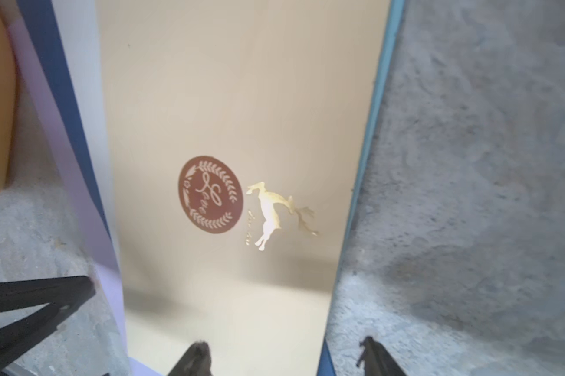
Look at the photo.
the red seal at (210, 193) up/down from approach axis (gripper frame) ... 2.6 centimeters up
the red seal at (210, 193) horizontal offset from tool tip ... 3.4 centimeters left
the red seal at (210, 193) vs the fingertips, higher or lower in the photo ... higher
